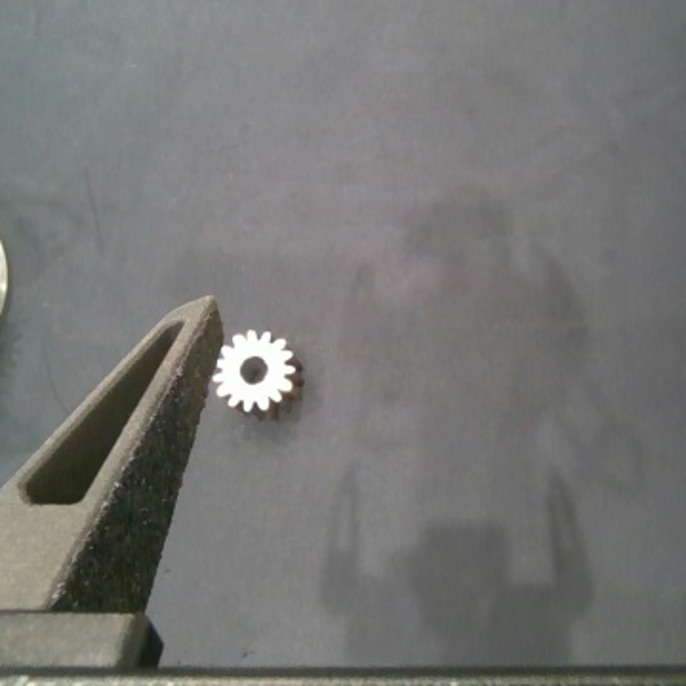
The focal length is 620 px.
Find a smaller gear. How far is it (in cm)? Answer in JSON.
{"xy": [256, 378], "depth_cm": 32.8}
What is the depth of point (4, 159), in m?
0.38
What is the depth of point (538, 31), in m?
0.39
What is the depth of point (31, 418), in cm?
33.9
